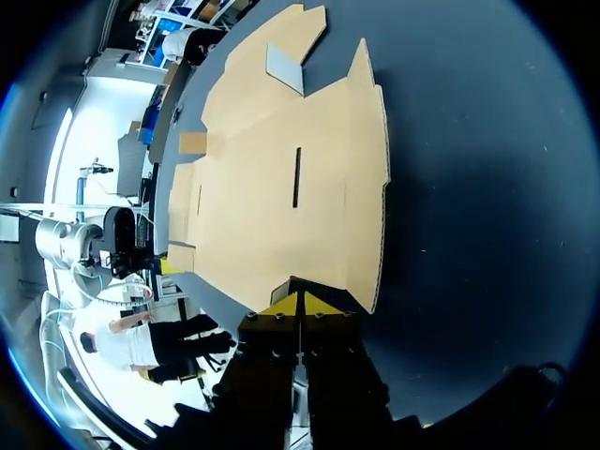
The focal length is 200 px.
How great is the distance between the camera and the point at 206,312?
0.250 meters

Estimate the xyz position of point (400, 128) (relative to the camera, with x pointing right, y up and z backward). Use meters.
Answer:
(0.054, 0.053, -0.089)

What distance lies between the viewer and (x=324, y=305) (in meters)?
0.090

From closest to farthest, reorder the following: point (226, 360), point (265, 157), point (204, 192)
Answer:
point (265, 157), point (204, 192), point (226, 360)

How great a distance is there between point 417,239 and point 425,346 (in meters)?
0.059

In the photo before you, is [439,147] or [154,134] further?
[154,134]

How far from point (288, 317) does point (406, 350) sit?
7.0cm

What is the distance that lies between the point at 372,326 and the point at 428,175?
0.286ft

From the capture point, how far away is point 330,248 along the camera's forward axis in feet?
0.385

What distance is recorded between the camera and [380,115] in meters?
0.064

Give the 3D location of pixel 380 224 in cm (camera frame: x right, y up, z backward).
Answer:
(2.8, 0.0, -6.7)

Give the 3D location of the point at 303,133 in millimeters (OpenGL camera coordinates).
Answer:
(1, 68, -135)

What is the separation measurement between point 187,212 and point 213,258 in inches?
5.09

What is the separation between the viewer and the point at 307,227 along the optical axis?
0.130 meters

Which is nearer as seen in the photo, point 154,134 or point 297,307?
point 297,307

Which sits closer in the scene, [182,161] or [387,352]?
[387,352]

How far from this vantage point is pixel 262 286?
0.521 ft

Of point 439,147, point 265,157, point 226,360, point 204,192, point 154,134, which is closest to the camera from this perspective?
point 439,147

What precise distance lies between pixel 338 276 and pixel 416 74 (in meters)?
0.134

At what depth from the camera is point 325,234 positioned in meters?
0.120

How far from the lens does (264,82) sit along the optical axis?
0.570ft

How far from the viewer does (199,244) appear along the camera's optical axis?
0.836 feet

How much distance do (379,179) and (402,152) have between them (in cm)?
3.8
